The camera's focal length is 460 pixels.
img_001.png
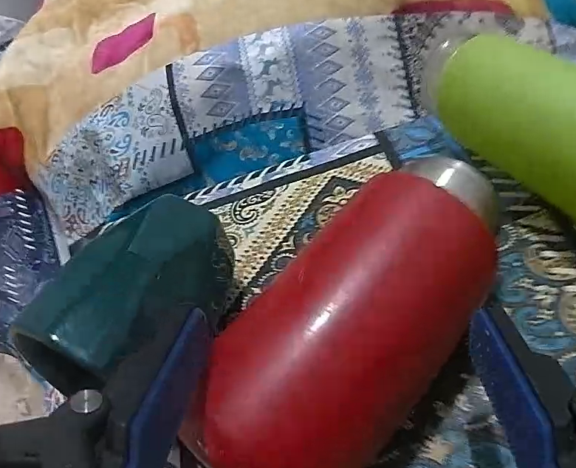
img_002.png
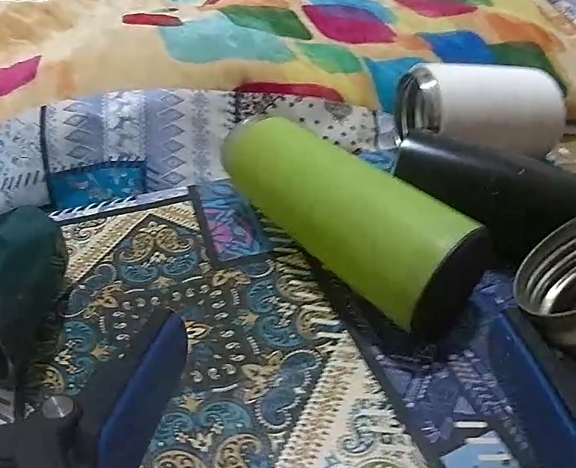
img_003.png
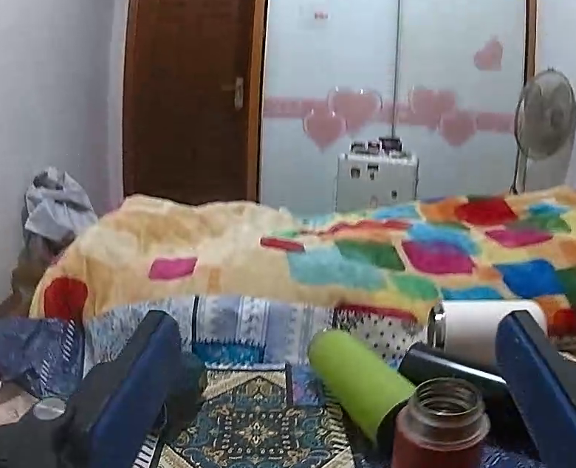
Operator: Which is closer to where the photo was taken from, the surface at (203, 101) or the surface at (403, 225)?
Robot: the surface at (403, 225)
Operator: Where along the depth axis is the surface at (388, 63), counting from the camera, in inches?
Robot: approximately 85.6 inches
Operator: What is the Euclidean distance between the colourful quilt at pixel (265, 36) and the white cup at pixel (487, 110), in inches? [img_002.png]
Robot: approximately 15.4 inches
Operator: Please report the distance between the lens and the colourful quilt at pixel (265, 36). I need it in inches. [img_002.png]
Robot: approximately 23.5 inches
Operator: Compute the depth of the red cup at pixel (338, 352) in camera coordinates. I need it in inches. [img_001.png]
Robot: approximately 4.4 inches
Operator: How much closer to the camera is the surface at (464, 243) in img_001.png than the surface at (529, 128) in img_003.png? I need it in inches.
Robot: 63.5 inches
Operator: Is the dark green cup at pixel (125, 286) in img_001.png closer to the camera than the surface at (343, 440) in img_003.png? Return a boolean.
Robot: true
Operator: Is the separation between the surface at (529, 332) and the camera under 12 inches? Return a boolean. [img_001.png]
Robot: true
